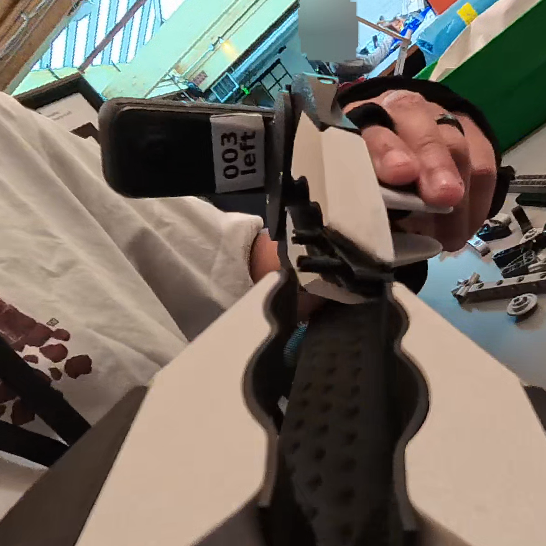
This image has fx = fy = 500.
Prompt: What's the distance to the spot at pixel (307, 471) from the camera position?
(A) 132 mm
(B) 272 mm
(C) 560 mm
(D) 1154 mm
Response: (B) 272 mm

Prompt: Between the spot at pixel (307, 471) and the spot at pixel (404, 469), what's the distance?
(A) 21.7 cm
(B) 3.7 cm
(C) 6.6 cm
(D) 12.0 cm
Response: (A) 21.7 cm

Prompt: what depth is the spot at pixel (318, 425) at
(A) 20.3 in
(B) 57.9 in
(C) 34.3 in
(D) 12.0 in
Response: (D) 12.0 in

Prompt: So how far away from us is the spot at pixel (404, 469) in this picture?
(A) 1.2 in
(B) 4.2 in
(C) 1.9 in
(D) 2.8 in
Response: (D) 2.8 in

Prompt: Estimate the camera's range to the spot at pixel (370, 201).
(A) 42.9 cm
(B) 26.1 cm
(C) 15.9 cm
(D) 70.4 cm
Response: (C) 15.9 cm

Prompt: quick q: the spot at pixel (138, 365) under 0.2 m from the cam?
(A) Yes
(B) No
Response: (B) No

